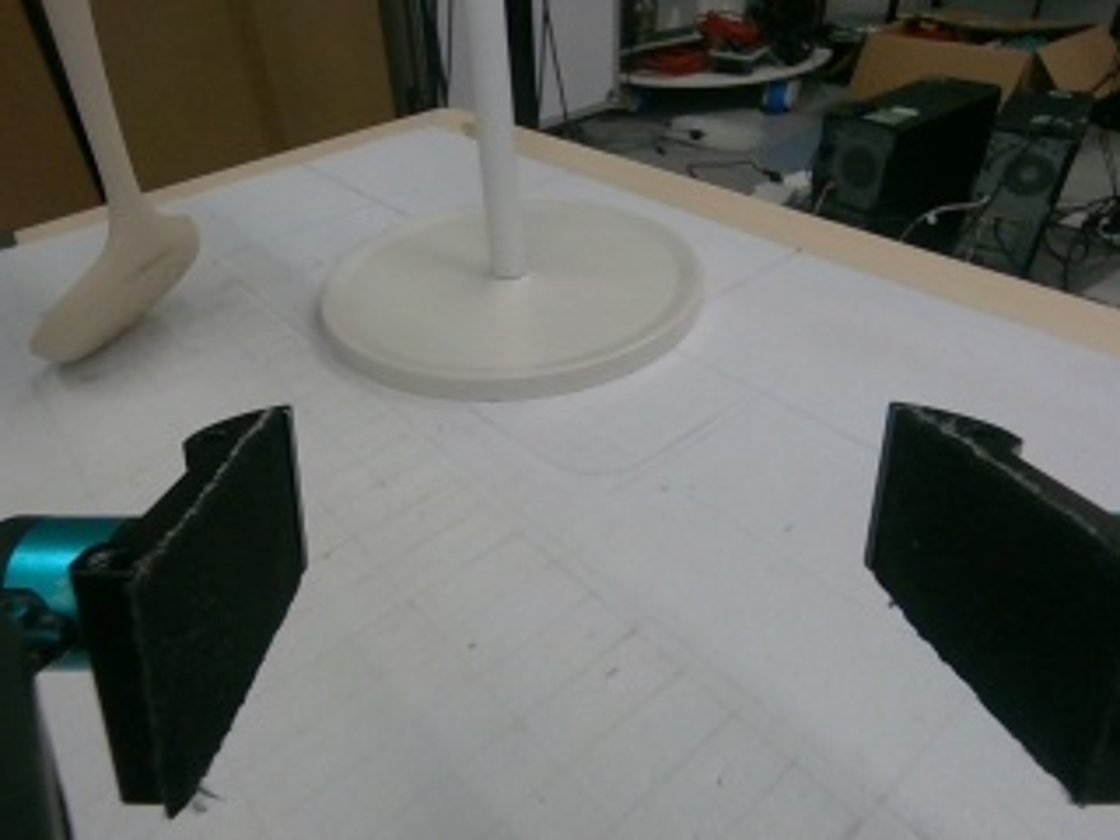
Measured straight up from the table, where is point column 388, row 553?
approx. 0.0 centimeters
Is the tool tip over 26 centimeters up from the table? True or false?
false
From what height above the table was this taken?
approx. 20.1 centimeters
